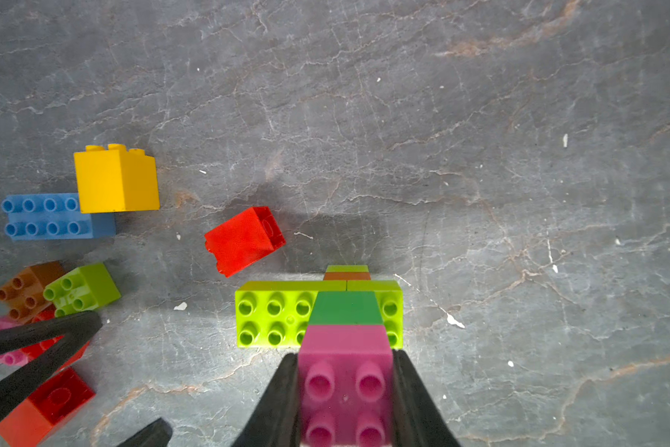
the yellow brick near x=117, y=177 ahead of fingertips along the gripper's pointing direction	3.9 in
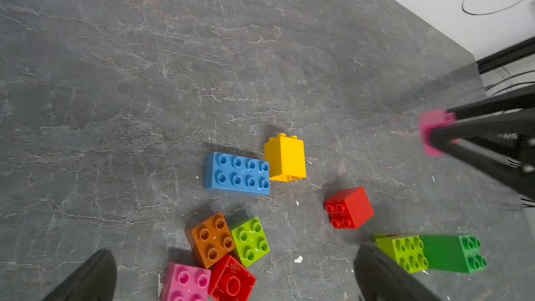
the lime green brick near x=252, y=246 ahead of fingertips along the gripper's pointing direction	3.9 in
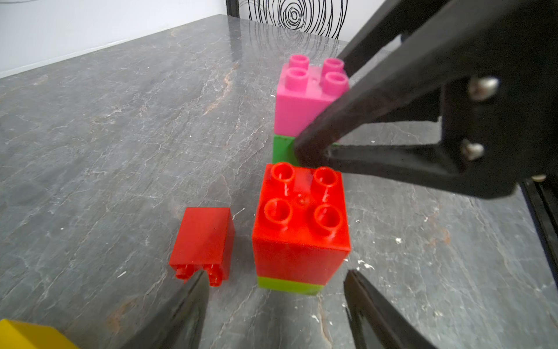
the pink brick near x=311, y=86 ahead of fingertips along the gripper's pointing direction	1.2 in
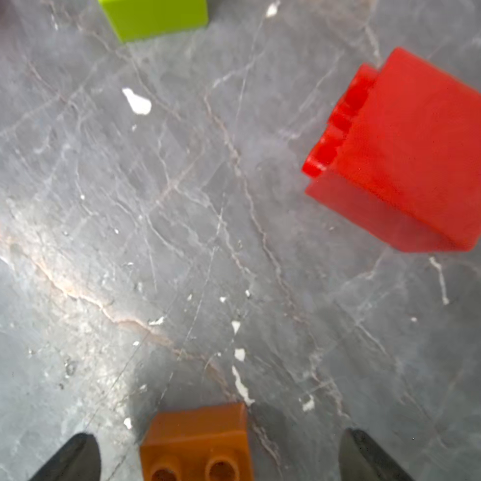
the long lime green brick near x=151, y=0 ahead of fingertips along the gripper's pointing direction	2.3 in
